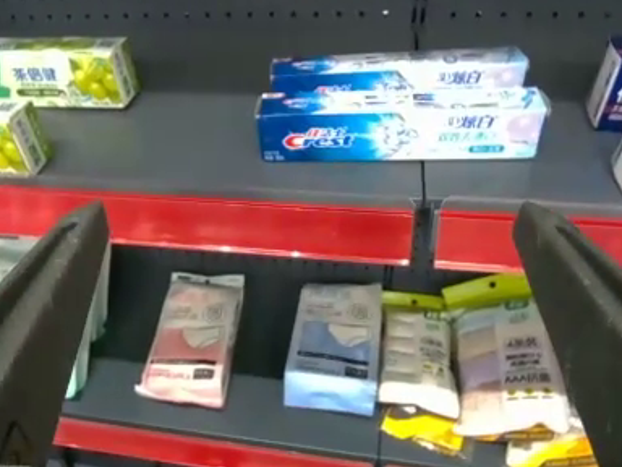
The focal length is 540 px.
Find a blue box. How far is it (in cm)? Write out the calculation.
Location: (475, 124)
Edges: (258, 128), (543, 122)
Span in pixels = √((543 − 258)² + (128 − 122)²) = 285 px
Real span ≈ 19.5 cm
Distance from the camera = focal length × real span ÷ span in pixels = 540 × 19.5 ÷ 285 = 36.9 cm
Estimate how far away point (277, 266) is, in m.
0.852
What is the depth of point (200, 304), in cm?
79.4
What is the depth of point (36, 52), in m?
0.460
